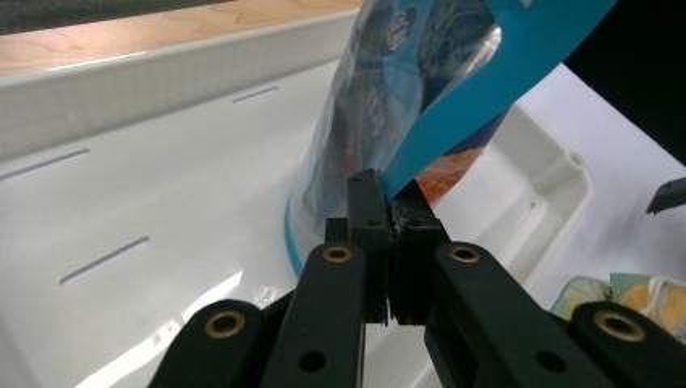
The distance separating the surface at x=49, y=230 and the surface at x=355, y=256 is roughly 14.3cm.
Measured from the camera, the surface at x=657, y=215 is 32.4cm away.
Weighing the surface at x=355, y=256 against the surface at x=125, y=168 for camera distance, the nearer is the surface at x=355, y=256.
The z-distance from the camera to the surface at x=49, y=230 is 14.4cm.
